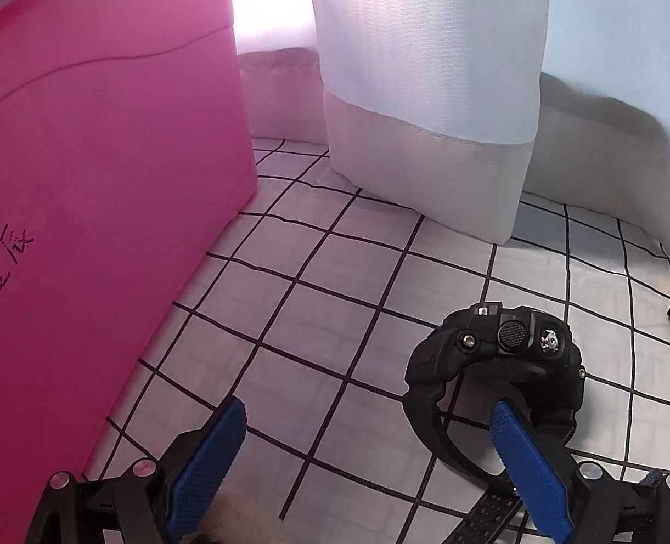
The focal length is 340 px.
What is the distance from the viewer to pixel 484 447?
11.4cm

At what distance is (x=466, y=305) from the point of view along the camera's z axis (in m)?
0.158

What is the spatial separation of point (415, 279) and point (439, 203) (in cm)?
4.8

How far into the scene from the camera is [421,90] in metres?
0.132

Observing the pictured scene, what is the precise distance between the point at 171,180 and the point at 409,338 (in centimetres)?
13.8

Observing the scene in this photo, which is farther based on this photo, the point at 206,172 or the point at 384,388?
the point at 206,172

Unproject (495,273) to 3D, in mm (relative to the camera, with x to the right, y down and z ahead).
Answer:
(86, -1, 168)

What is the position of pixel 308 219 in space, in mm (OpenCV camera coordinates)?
(-17, -33, 210)

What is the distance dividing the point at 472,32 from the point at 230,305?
0.173 m

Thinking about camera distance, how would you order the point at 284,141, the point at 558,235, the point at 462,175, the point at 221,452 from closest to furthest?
the point at 221,452 → the point at 462,175 → the point at 558,235 → the point at 284,141

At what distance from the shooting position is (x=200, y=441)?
81mm

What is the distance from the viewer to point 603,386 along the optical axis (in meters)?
0.118

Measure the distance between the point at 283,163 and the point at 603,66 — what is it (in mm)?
242

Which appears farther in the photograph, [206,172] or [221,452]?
[206,172]

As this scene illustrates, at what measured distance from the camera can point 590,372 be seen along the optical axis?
12.4cm

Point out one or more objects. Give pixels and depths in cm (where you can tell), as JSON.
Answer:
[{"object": "pink bin", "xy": [78, 188]}, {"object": "grid-patterned sheet", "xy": [314, 315], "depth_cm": 16.5}, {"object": "black watch", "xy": [495, 364], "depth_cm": 9.7}]

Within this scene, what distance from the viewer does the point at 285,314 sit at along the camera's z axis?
0.168 m

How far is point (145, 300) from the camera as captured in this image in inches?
6.07
